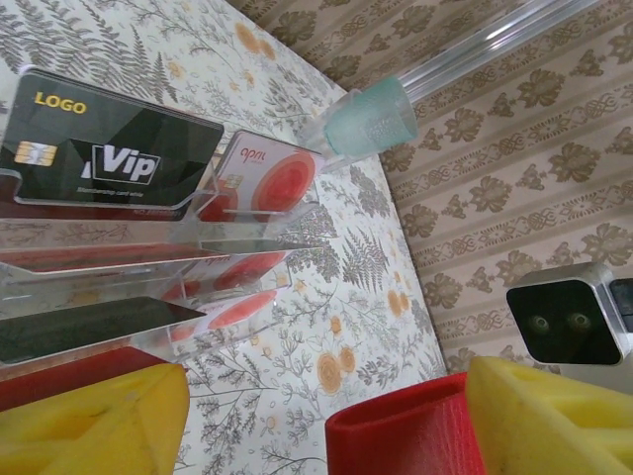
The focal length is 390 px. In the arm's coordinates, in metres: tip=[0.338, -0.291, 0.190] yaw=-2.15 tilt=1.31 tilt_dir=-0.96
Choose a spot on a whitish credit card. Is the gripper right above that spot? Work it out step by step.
Whitish credit card: at (267, 183)
Going straight down, the gripper lands at: (24, 453)
Gap right in the image ≈ 0.038 m
Gap up in the image ≈ 0.143 m
Image right, in the arm's axes = (cos(yaw), sin(yaw)) = (cos(-2.15), sin(-2.15)) = (-0.547, -0.837)
Image up, in the arm's axes = (-sin(yaw), cos(yaw)) = (0.837, -0.547)
Move = gap right × image right + gap up × image up = 0.038 × (-0.547, -0.837) + 0.143 × (0.837, -0.547) = (0.099, -0.110) m
New position = tip + move = (0.338, -0.291) + (0.099, -0.110) = (0.437, -0.401) m
Distance to move = √(0.099² + (-0.110)²) = 0.148 m
Lined up (within 0.02 m)? 0.148 ≥ 0.02, so no
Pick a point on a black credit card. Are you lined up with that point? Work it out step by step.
Black credit card: at (104, 148)
Going straight down, the gripper lands at: (24, 453)
Gap right in the image ≈ -0.050 m (as if seen from straight overhead; perspective puts the point's pixel right of the landing spot)
Gap up in the image ≈ 0.089 m
Image right, in the arm's axes = (cos(yaw), sin(yaw)) = (cos(-2.15), sin(-2.15)) = (-0.547, -0.837)
Image up, in the arm's axes = (-sin(yaw), cos(yaw)) = (0.837, -0.547)
Move = gap right × image right + gap up × image up = -0.050 × (-0.547, -0.837) + 0.089 × (0.837, -0.547) = (0.102, -0.007) m
New position = tip + move = (0.338, -0.291) + (0.102, -0.007) = (0.440, -0.298) m
Distance to move = √(0.102² + (-0.007)²) = 0.102 m
Lined up (within 0.02 m)? 0.102 ≥ 0.02, so no
